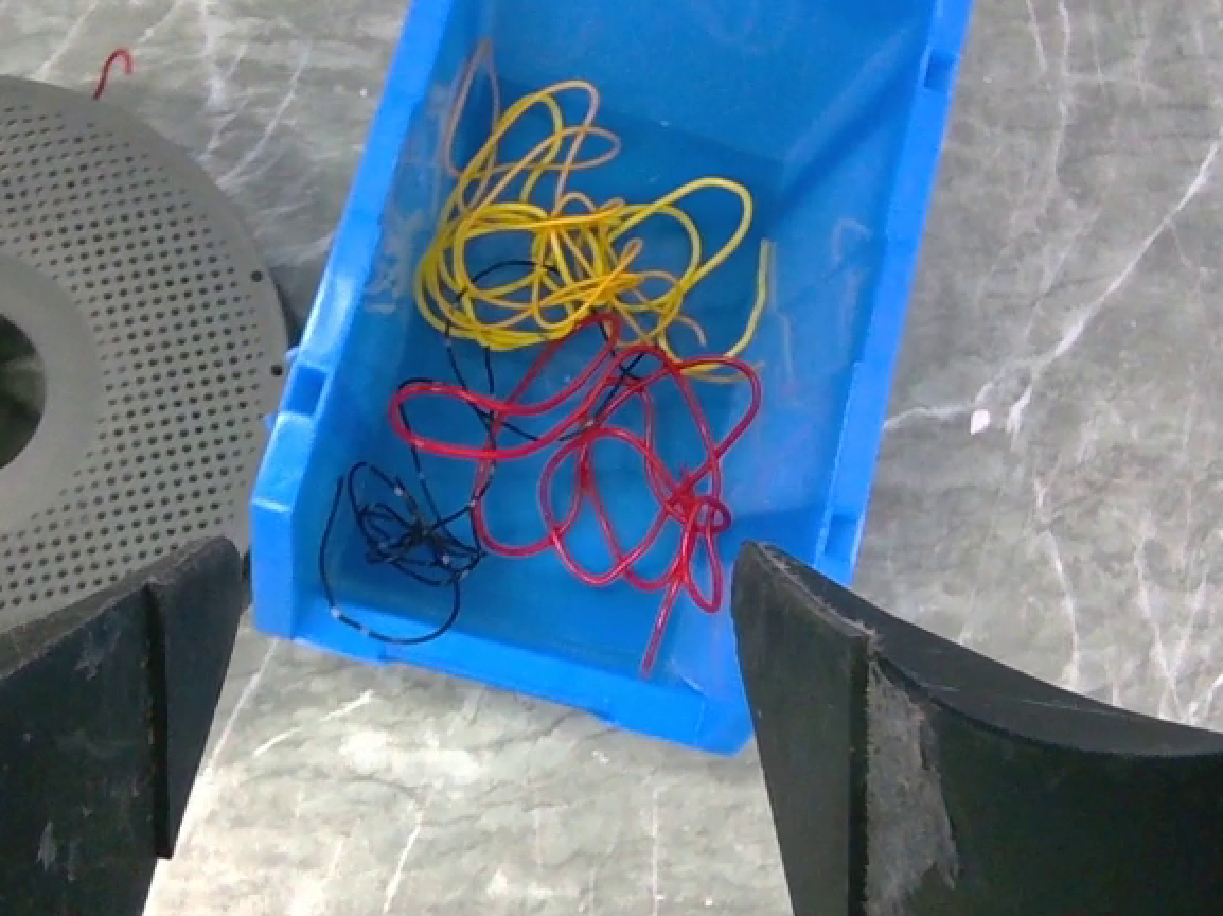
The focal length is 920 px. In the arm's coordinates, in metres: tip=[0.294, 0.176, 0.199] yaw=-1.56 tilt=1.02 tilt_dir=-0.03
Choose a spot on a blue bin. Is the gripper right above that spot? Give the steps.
Blue bin: at (768, 51)
Where the gripper would land: (466, 579)
Gap right in the picture ≈ 0.097 m
Gap up in the picture ≈ 0.174 m
Picture right, in the arm's axes = (cos(yaw), sin(yaw)) = (cos(-1.56), sin(-1.56)) = (0.011, -1.000)
Picture up, in the arm's axes = (-sin(yaw), cos(yaw)) = (1.000, 0.011)
Move = gap right · picture right + gap up · picture up = 0.097 · (0.011, -1.000) + 0.174 · (1.000, 0.011) = (0.175, -0.095) m
Target = tip + move = (0.294, 0.176) + (0.175, -0.095) = (0.469, 0.081) m
Distance to move = √(0.175² + (-0.095)²) = 0.199 m
Lined up (within 0.02 m)? 0.199 ≥ 0.02, so no
